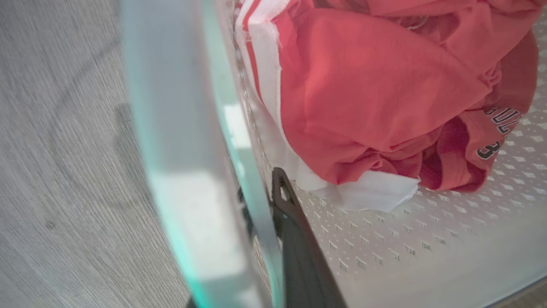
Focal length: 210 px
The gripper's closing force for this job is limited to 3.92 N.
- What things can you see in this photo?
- A pale perforated basket, red and white fabric, a dark gripper finger and a grey wood-grain surface are in view.
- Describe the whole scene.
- A crumpled red and white garment with some dark lettering lies in a pale plastic basket with small holes. The basket's rim runs blurred through the view close to the camera, with a dark gripper part beside it. To the left is a grey surface with a wood grain.
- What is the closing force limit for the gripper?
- 3.92 N
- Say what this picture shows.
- It shows a close view over the rim of a perforated plastic basket with red and white fabric bunched up inside.
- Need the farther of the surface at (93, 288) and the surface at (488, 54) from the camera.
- the surface at (93, 288)
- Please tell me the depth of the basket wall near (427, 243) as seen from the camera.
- 5.6 inches
